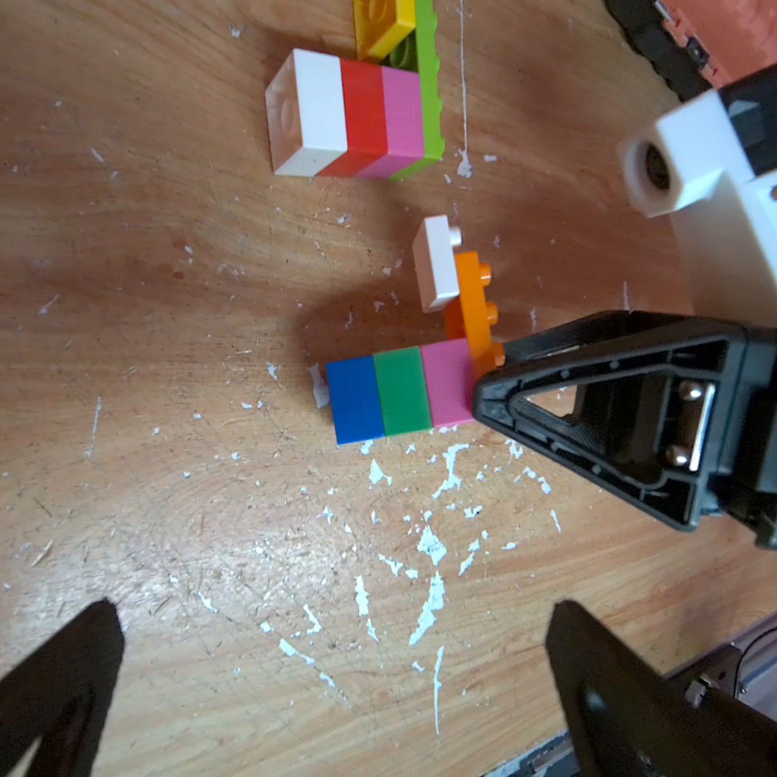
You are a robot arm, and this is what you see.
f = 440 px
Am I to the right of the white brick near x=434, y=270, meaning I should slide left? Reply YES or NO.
NO
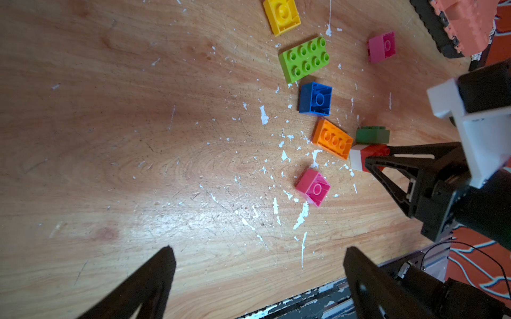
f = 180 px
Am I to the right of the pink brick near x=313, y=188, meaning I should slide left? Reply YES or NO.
NO
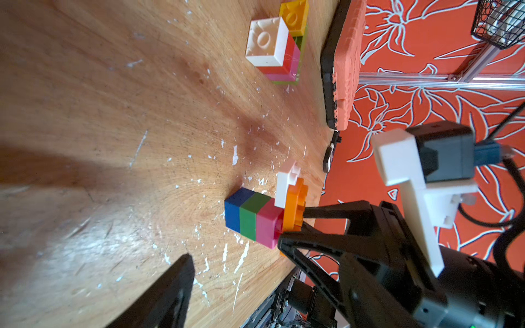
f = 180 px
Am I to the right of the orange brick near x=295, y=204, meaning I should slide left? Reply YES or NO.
NO
